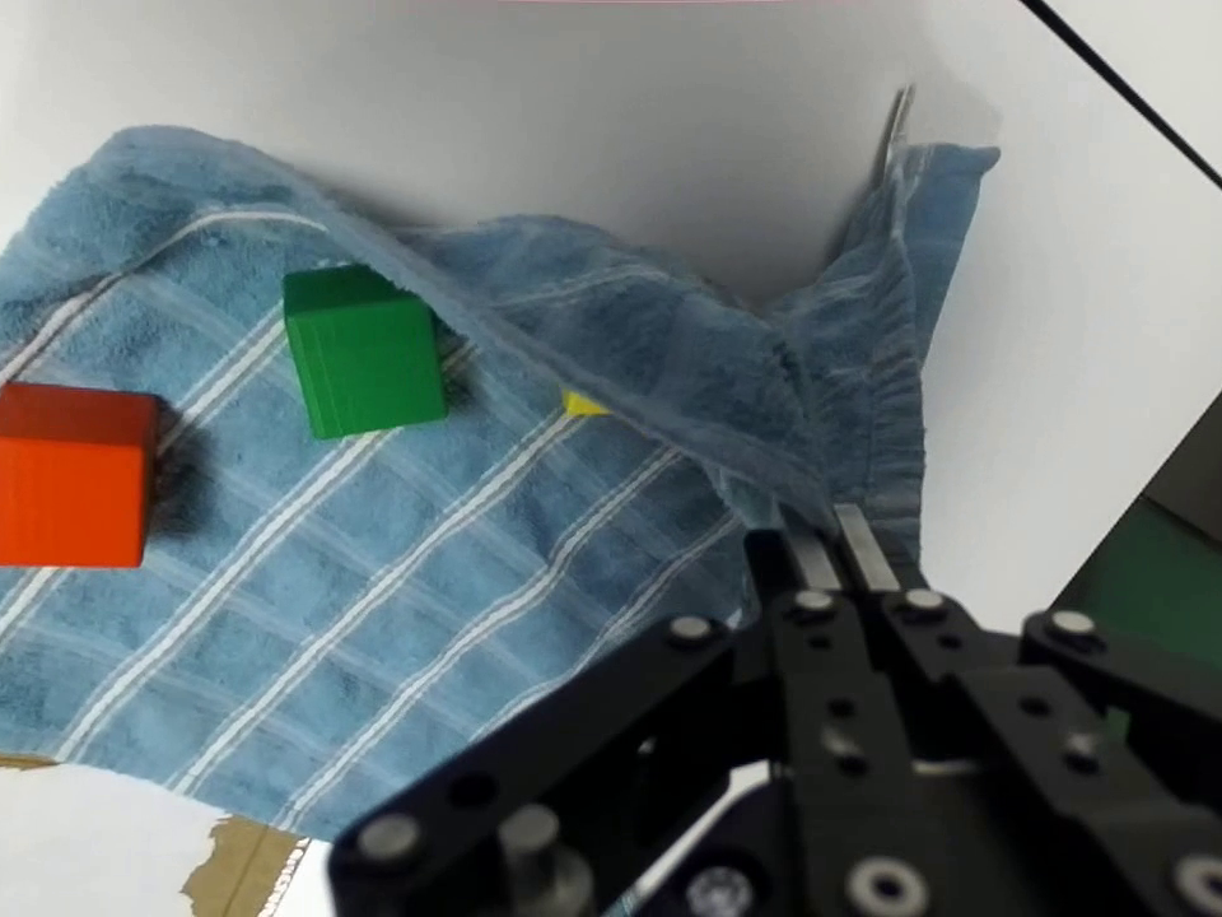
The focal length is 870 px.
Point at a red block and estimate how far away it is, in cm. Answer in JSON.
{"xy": [64, 447], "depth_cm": 29.3}
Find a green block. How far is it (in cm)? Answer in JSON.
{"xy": [358, 322], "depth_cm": 31.8}
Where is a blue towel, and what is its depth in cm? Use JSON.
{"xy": [391, 575], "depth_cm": 41.5}
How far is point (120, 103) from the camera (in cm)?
29.6
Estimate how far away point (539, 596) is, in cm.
44.1
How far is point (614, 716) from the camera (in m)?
0.102
